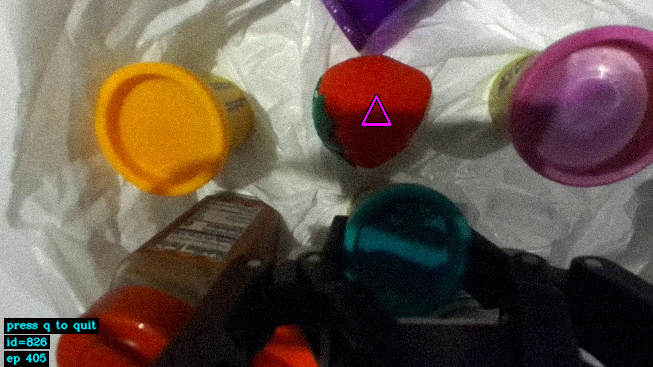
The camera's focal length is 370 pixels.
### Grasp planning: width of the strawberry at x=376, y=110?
Roughly 4.4 centimeters

